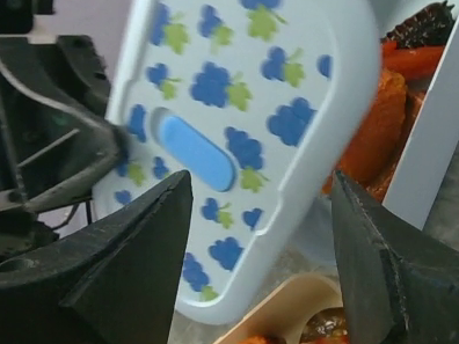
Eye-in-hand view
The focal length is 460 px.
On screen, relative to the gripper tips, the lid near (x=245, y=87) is higher.
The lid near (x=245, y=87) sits 4 centimeters from the gripper's fingertips.
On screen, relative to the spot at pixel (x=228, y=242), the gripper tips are higher.
